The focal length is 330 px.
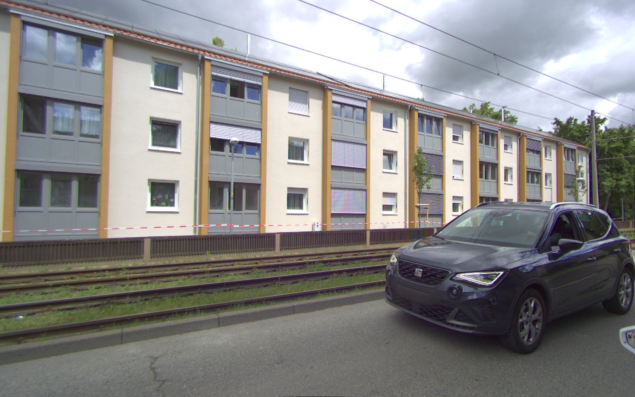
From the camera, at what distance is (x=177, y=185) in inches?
587

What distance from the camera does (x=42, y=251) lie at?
8.13 meters

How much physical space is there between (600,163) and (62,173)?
46.7 metres

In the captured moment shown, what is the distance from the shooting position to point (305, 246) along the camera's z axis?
11.9 m

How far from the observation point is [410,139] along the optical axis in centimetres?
2196

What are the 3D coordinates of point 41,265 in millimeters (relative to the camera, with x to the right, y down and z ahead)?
(-6970, 1543, 8144)

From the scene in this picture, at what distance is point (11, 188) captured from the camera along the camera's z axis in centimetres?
1161

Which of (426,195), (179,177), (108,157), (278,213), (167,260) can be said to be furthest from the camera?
(426,195)

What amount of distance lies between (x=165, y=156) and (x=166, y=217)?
102 inches

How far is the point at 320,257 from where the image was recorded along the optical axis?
10.6 m

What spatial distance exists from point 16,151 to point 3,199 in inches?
67.2

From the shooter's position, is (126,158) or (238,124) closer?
(126,158)

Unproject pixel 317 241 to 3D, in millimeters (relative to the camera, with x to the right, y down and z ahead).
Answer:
(-91, 1435, 12099)

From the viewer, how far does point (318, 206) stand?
18.6 metres

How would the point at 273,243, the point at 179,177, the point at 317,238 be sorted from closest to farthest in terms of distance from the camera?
the point at 273,243
the point at 317,238
the point at 179,177

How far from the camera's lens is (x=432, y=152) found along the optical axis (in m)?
22.9

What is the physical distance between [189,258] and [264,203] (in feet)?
23.7

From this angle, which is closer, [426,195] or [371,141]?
[371,141]

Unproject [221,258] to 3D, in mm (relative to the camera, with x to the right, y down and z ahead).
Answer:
(-2849, 1613, 9448)

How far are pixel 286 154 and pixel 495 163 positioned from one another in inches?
725

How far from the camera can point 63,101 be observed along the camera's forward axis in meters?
12.5

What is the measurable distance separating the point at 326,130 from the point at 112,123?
10.3 m

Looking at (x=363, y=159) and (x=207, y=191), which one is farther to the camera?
(x=363, y=159)
